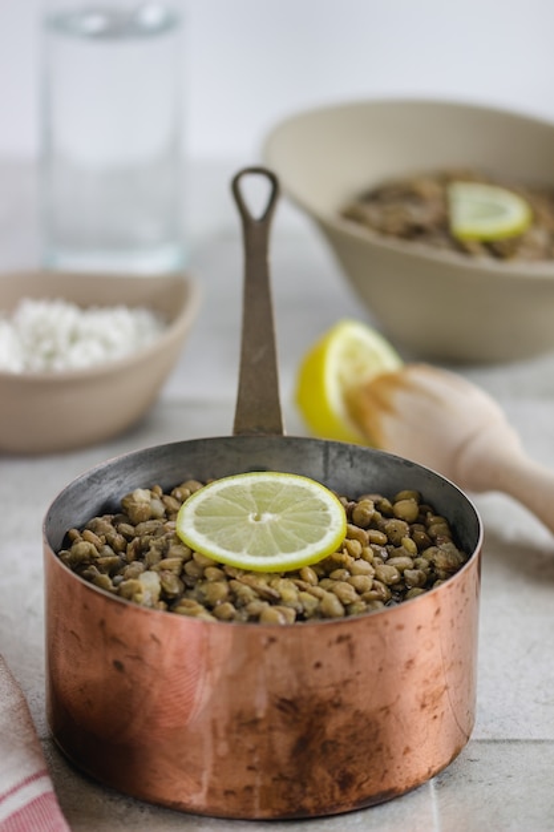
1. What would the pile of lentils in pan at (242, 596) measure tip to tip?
about 13.5 centimetres
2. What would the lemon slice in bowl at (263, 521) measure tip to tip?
about 5.6 centimetres
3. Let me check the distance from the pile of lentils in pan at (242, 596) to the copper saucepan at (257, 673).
about 3.6 centimetres
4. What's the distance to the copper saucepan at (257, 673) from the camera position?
about 65.1 centimetres
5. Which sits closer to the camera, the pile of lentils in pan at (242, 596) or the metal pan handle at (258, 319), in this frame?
the pile of lentils in pan
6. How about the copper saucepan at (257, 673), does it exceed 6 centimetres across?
yep
